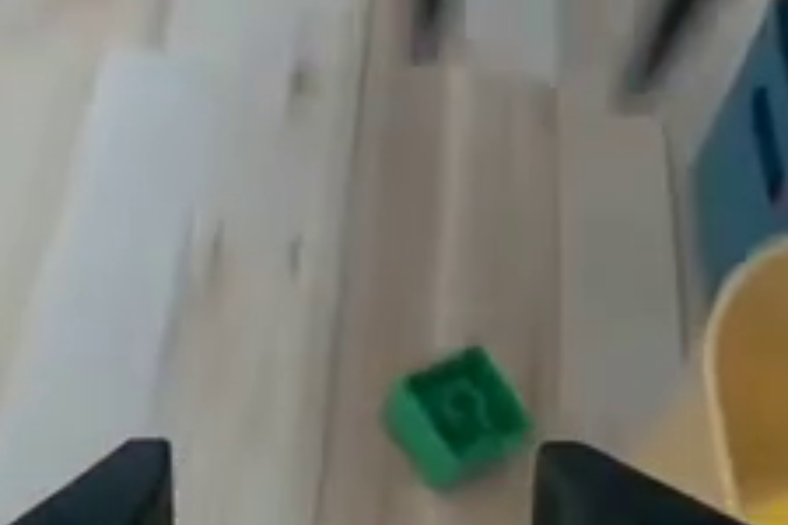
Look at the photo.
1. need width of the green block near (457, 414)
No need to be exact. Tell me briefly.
Measured across, the green block near (457, 414) comes to 4cm.
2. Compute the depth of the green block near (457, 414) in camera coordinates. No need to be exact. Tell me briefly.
The scene depth at the green block near (457, 414) is 34cm.
